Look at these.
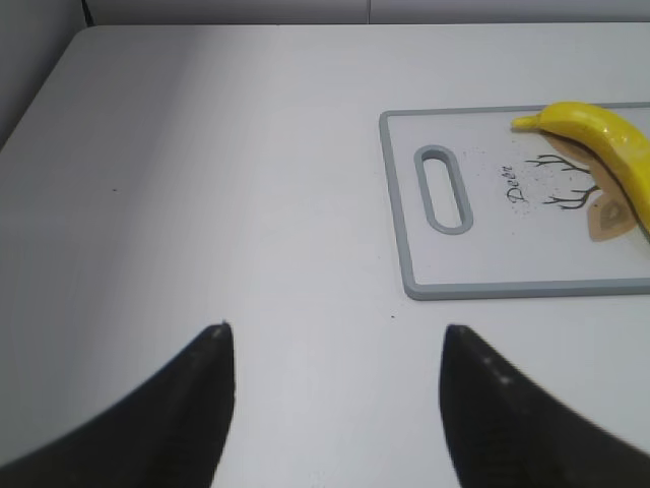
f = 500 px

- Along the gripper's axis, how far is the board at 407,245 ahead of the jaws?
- 287 mm
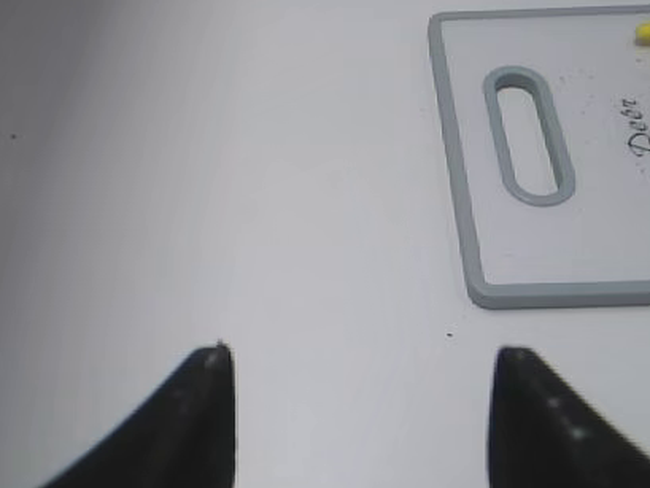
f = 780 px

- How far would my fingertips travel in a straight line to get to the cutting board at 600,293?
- 295 mm
